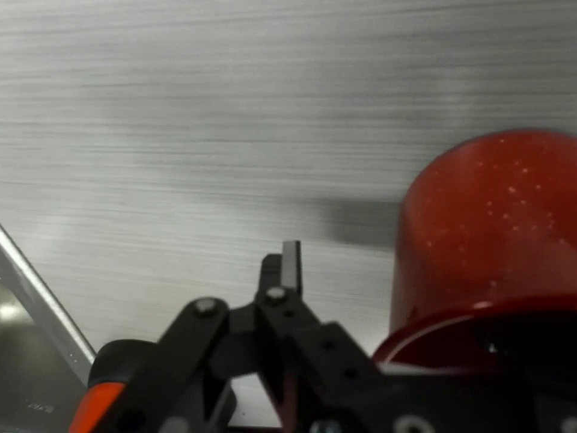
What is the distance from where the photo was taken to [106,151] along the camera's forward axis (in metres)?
0.21

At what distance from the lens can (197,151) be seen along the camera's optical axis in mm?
197

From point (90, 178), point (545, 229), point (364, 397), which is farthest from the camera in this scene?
point (90, 178)

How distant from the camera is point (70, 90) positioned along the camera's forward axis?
7.51 inches

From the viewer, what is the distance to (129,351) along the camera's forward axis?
0.33 m

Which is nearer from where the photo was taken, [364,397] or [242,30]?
[364,397]

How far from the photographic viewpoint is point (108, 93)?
18.7 centimetres

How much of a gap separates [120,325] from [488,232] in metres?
0.29

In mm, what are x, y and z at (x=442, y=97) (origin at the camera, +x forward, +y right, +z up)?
(154, 54, 42)

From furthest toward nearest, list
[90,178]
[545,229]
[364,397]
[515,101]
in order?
[90,178]
[515,101]
[545,229]
[364,397]

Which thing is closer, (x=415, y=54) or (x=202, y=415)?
(x=202, y=415)

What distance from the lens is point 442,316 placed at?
106mm

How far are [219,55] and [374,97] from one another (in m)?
0.06

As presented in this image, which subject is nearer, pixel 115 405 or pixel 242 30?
pixel 115 405

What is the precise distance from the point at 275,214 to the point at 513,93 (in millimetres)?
112

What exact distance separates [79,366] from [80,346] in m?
0.04

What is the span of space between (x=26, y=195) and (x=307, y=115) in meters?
0.17

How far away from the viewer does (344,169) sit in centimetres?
18.5

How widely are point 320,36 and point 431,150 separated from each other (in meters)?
0.06

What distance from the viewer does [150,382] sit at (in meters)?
0.09

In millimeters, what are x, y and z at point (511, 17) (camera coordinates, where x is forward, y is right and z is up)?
(132, 67, 60)

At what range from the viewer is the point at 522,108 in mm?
150

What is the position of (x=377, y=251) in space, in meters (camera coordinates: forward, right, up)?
(0.213, 0.043, -0.017)
